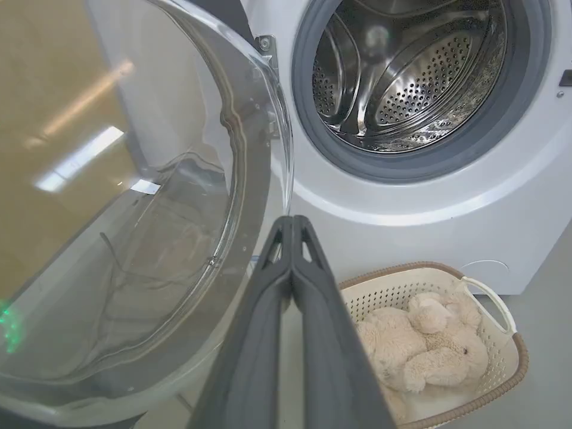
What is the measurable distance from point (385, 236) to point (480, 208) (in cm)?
16.5

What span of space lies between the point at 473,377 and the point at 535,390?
173 mm

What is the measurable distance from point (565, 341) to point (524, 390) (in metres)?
0.160

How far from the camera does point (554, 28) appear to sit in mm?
320

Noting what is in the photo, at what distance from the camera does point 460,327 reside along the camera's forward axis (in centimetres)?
46.6

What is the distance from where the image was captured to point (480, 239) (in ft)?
1.691

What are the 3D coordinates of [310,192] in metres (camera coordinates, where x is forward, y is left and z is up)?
(0.519, -0.044, 0.039)

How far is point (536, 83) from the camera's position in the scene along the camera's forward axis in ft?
1.176

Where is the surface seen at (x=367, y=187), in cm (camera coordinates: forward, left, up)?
(49.9, -14.1, 4.7)

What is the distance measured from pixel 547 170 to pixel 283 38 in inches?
17.25

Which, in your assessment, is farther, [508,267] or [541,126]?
[508,267]

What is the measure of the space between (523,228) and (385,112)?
1.329 ft

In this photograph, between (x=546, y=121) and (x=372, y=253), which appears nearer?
(x=546, y=121)

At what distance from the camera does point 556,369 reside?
1.659 ft

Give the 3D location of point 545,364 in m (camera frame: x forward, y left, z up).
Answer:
(0.517, -0.493, -0.287)

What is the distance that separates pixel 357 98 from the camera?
2.477ft

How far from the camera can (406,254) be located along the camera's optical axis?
0.560 m

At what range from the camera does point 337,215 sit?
20.64 inches

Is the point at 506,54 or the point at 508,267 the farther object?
the point at 508,267

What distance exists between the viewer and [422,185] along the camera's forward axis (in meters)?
0.481

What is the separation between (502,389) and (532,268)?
29.9 centimetres
